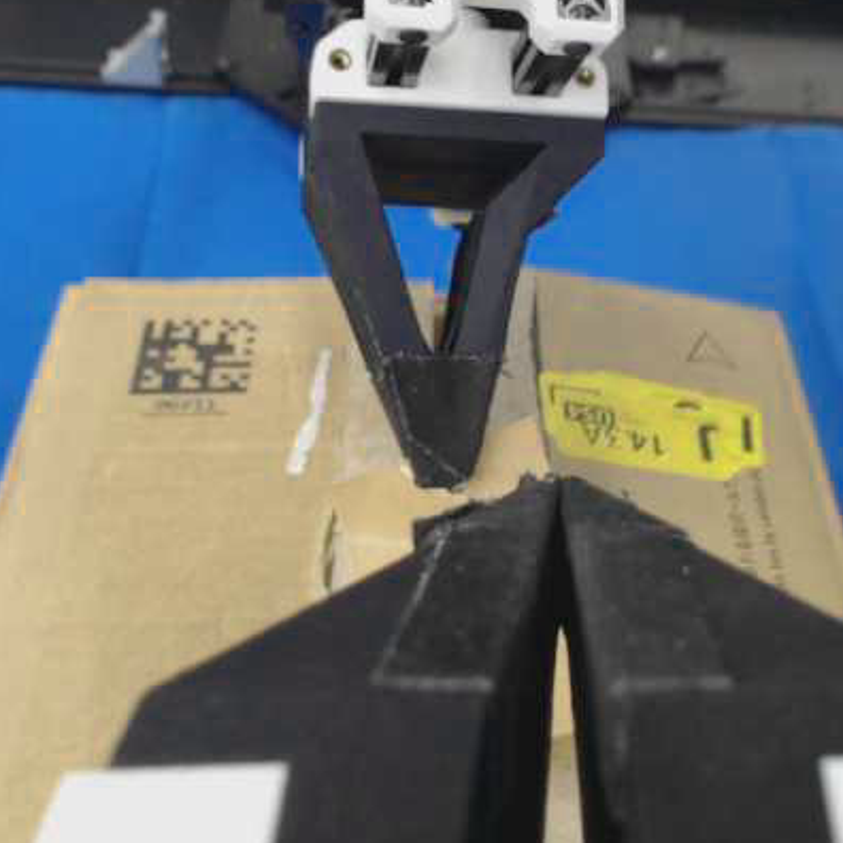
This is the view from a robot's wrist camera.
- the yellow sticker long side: 0.06 m
